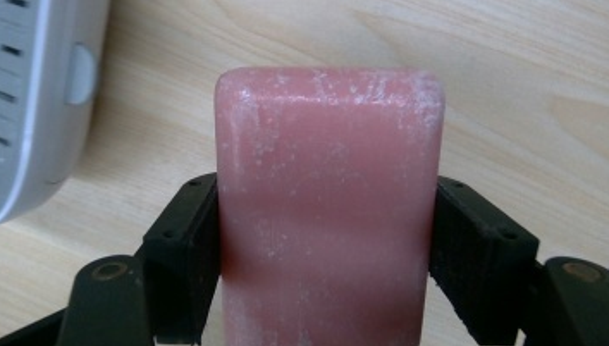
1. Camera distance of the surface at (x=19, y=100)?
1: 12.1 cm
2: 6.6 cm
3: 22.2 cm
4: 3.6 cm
1: 12.1 cm
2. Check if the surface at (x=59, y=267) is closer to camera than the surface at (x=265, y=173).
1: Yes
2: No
2: No
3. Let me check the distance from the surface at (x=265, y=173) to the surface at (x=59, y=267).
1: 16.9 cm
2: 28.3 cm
1: 16.9 cm
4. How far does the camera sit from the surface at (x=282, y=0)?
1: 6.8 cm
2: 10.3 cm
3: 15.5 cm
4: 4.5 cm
3: 15.5 cm
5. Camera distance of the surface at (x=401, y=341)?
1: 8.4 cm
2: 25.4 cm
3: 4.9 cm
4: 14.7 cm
1: 8.4 cm
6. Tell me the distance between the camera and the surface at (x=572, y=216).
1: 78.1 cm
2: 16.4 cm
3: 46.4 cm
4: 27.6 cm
2: 16.4 cm
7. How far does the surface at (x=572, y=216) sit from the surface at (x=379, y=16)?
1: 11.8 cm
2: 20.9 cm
1: 11.8 cm
